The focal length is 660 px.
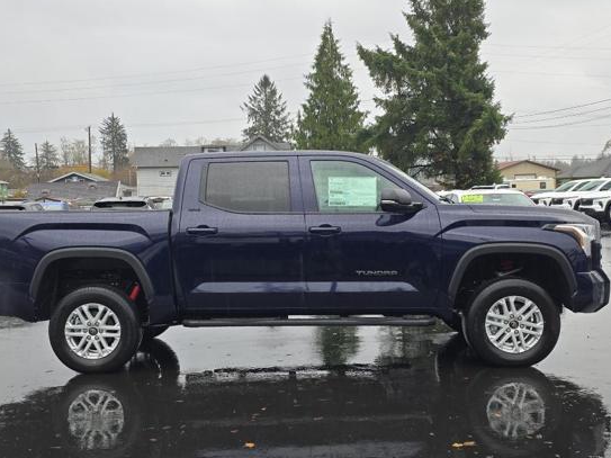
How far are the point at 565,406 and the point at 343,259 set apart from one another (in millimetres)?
2096

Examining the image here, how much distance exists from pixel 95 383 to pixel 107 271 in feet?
3.52

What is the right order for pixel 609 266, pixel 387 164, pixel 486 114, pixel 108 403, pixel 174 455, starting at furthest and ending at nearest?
pixel 486 114
pixel 609 266
pixel 387 164
pixel 108 403
pixel 174 455

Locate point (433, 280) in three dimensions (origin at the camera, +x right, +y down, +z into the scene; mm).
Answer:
(1125, 455, 5793)

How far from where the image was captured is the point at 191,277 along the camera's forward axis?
5.78 meters

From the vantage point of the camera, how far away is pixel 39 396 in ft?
17.5

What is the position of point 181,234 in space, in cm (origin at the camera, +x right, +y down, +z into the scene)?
(-109, 5, 577)

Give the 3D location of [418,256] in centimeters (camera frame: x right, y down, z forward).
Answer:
(98, 24, 578)

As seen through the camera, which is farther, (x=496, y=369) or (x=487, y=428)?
(x=496, y=369)

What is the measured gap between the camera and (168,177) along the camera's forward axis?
248 ft

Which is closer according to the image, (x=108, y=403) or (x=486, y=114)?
(x=108, y=403)

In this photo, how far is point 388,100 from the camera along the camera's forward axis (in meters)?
36.7

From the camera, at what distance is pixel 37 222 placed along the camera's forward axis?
19.1 ft

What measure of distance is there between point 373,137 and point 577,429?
109ft

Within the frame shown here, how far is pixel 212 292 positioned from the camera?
5779 millimetres

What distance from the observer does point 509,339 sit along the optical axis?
5.91 metres

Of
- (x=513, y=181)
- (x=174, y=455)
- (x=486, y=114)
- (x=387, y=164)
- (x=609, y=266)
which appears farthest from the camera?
(x=513, y=181)

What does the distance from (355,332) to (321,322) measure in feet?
6.64

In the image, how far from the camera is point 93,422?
185 inches

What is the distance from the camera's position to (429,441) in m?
4.30

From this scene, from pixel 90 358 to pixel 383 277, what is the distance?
108 inches

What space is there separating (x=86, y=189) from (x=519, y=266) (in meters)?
71.4

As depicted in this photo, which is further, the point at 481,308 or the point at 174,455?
the point at 481,308
